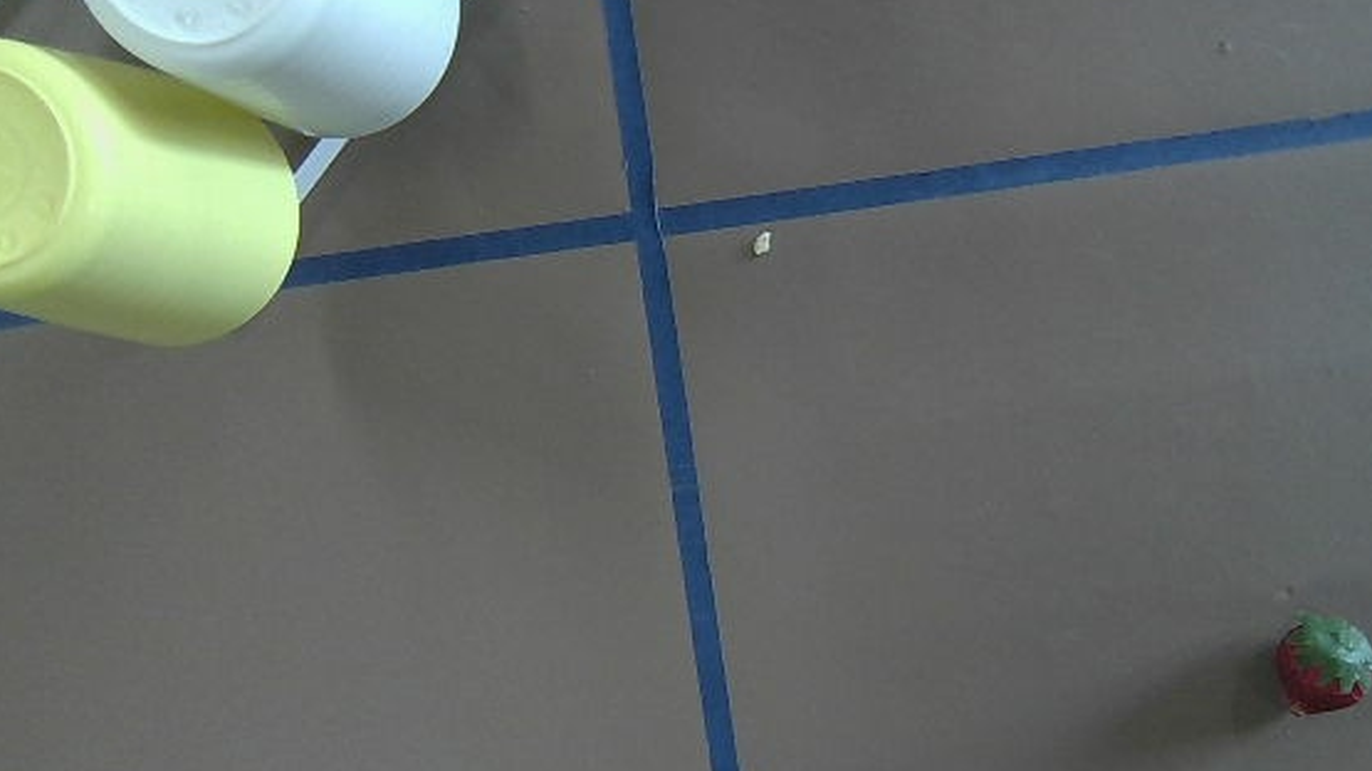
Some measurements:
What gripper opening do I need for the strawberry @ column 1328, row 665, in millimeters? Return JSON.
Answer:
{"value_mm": 30}
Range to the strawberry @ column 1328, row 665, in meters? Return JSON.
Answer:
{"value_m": 0.378}
